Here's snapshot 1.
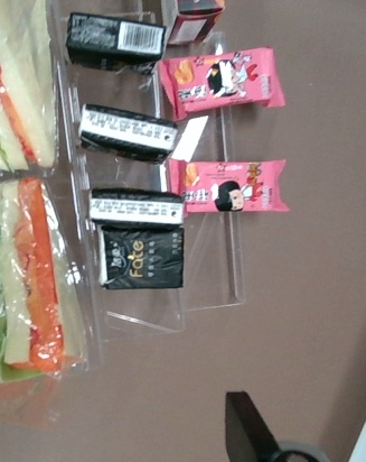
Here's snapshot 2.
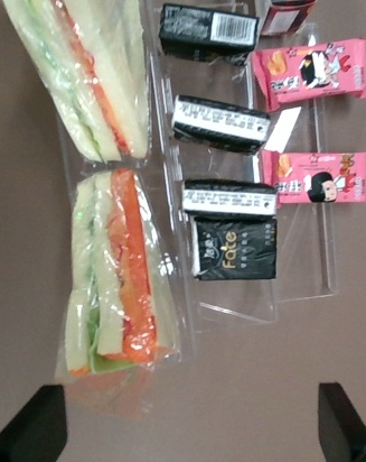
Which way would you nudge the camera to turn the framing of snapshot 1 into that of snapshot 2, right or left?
Left.
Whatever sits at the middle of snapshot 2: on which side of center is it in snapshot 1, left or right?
Left.
